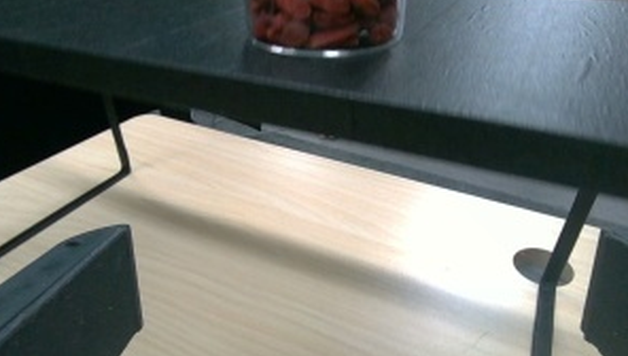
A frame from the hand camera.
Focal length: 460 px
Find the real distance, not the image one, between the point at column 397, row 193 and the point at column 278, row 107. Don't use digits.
forty centimetres
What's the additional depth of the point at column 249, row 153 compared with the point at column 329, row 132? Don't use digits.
forty-seven centimetres
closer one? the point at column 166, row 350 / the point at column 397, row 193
the point at column 166, row 350
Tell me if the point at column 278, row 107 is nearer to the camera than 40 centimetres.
yes
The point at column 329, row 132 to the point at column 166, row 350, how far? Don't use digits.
twenty-seven centimetres
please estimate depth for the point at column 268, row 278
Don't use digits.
forty-three centimetres
